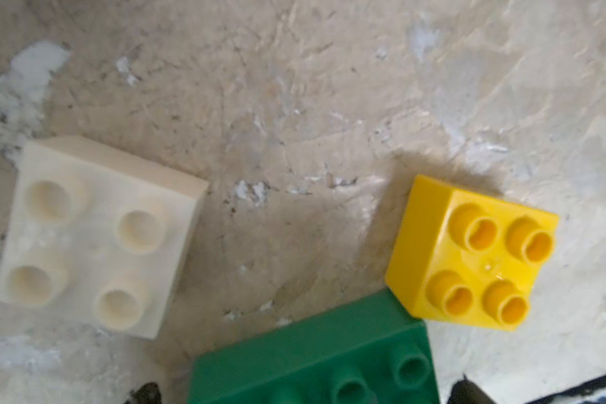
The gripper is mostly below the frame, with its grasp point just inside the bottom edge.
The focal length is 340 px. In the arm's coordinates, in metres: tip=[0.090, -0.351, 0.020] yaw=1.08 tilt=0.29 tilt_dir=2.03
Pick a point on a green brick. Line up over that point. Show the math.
Green brick: pixel (301, 398)
Where the gripper would land: (312, 402)
Offset right in the picture ≈ -0.004 m
Offset up in the picture ≈ 0.009 m
Picture right, in the arm's axes = (cos(yaw), sin(yaw)) = (cos(1.08), sin(1.08)) = (0.471, 0.882)
Picture up, in the arm's axes = (-sin(yaw), cos(yaw)) = (-0.882, 0.471)
Move = offset right · picture right + offset up · picture up = -0.004 · (0.471, 0.882) + 0.009 · (-0.882, 0.471) = (-0.010, 0.001) m
Target = tip + move = (0.090, -0.351) + (-0.010, 0.001) = (0.080, -0.350) m
Distance to move = √((-0.010)² + 0.001²) = 0.010 m
Already lined up (within 0.02 m)? 0.010 < 0.02, so yes
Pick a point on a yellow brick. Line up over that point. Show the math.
Yellow brick: pixel (472, 249)
Where the gripper would land: (312, 402)
Offset right in the picture ≈ 0.036 m
Offset up in the picture ≈ 0.044 m
Picture right, in the arm's axes = (cos(yaw), sin(yaw)) = (cos(1.08), sin(1.08)) = (0.471, 0.882)
Picture up, in the arm's axes = (-sin(yaw), cos(yaw)) = (-0.882, 0.471)
Move = offset right · picture right + offset up · picture up = 0.036 · (0.471, 0.882) + 0.044 · (-0.882, 0.471) = (-0.022, 0.052) m
Target = tip + move = (0.090, -0.351) + (-0.022, 0.052) = (0.068, -0.299) m
Distance to move = √((-0.022)² + 0.052²) = 0.056 m
Already lined up (within 0.02 m)? 0.056 ≥ 0.02, so no
